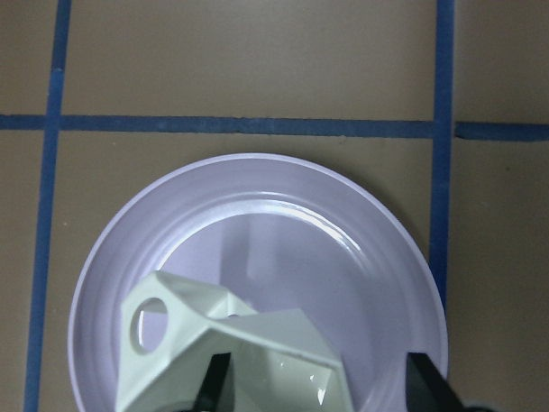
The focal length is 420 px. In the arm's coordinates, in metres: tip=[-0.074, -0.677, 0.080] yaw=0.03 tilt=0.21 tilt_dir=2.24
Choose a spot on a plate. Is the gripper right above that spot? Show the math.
Plate: at (277, 229)
Spot straight below the gripper: (330, 329)
Error right in the picture ≈ -0.029 m
Error up in the picture ≈ 0.056 m
Picture right, in the arm's axes = (cos(yaw), sin(yaw)) = (cos(0.03), sin(0.03)) = (1.000, 0.030)
Picture up, in the arm's axes = (-sin(yaw), cos(yaw)) = (-0.030, 1.000)
Move = error right · picture right + error up · picture up = -0.029 · (1.000, 0.030) + 0.056 · (-0.030, 1.000) = (-0.031, 0.055) m
New position = tip + move = (-0.074, -0.677) + (-0.031, 0.055) = (-0.105, -0.622) m
Distance to move = √((-0.031)² + 0.055²) = 0.063 m
Lined up (within 0.02 m)? 0.063 ≥ 0.02, so no
